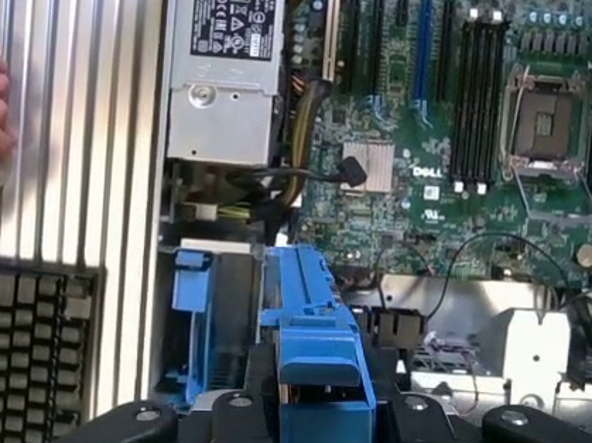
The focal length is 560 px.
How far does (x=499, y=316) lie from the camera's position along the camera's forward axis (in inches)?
17.73

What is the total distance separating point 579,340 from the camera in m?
0.523

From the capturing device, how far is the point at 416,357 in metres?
0.469

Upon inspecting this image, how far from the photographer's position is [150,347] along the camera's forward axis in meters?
0.347

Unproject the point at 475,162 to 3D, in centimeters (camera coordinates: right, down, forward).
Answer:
(15.9, -5.2, 50.0)

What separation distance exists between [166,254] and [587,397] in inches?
13.37

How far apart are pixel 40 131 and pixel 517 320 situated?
0.441 metres

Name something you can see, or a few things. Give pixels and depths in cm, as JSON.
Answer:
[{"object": "keyboard", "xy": [12, 373], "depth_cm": 48.1}]

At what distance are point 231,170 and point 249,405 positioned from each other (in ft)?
1.214

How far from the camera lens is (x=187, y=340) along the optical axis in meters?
0.407

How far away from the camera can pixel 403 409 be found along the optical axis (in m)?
0.111

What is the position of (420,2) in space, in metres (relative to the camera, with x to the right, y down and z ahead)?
(0.110, -0.194, 0.490)

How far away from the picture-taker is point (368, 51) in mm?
489

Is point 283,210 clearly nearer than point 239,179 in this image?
Yes

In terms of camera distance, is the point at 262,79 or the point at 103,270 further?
the point at 103,270

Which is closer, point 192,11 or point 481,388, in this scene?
point 192,11

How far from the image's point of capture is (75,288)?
0.480 metres

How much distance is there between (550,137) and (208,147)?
0.326 metres
